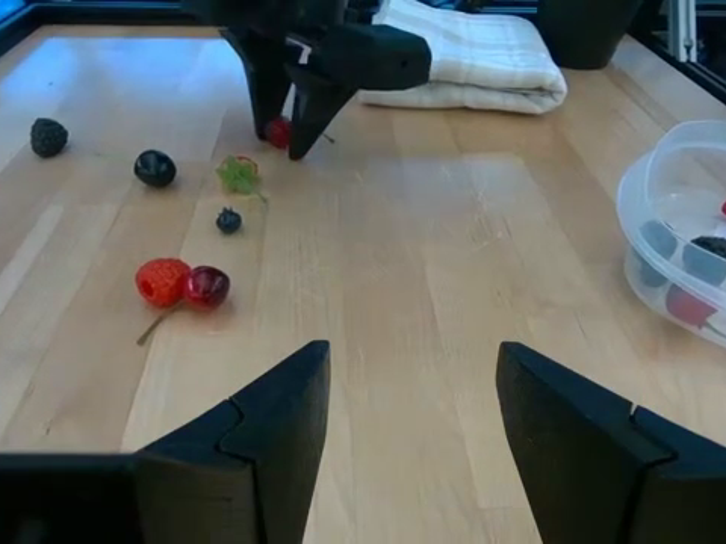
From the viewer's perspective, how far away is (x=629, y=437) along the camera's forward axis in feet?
0.207

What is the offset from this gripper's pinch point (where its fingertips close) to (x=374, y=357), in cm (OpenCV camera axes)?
(-0.7, 2.0, 12.1)

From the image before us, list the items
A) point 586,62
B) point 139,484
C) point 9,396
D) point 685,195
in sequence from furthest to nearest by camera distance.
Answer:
1. point 586,62
2. point 685,195
3. point 9,396
4. point 139,484

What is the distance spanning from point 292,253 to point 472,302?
10.5 centimetres

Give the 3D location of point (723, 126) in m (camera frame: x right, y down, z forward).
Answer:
(0.228, -0.092, 0.303)

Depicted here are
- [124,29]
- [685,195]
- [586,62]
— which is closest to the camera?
[685,195]

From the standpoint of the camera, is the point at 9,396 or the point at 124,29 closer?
the point at 9,396

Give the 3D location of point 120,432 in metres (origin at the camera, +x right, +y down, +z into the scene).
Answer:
(-0.099, 0.065, 0.199)

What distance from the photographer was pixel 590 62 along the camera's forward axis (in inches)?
19.88

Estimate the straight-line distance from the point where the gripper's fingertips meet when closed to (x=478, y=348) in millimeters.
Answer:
135

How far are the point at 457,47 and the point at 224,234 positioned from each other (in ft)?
0.894

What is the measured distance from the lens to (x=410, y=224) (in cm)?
30.7

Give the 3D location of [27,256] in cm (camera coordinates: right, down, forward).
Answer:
(-18.8, -0.9, 27.5)

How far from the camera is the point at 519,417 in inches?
3.58

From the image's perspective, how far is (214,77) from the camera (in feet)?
1.525

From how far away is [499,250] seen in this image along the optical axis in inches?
11.45

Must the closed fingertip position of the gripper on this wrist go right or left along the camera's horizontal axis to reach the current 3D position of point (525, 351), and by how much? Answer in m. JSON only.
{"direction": "right", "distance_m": 0.020}

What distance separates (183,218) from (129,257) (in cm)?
4.3

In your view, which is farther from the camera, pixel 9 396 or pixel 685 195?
pixel 685 195

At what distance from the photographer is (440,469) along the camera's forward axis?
191 millimetres

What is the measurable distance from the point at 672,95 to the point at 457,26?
0.221m

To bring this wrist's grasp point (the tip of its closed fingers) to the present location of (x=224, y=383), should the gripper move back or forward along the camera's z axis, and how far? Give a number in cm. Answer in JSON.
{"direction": "forward", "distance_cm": 10.9}

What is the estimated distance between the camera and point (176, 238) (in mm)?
290

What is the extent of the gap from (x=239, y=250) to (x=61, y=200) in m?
0.130

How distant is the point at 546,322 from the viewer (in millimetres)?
250

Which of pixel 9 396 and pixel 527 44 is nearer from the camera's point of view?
pixel 9 396

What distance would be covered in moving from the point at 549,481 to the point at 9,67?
0.581 meters
